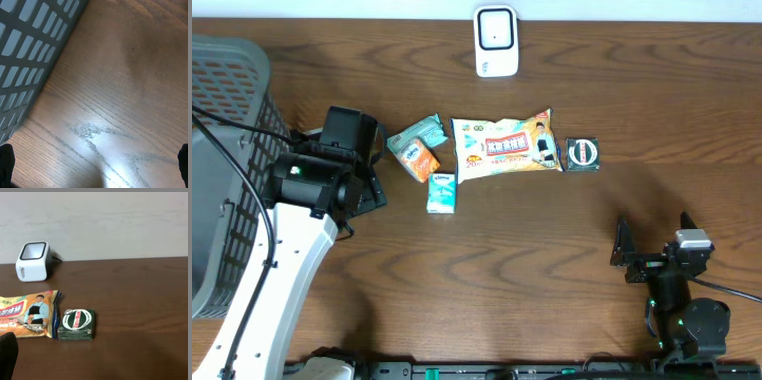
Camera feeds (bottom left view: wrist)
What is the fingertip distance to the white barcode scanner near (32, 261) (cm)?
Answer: 44.3
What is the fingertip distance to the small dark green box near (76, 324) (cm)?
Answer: 22.0
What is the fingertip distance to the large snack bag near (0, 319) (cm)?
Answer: 28.6
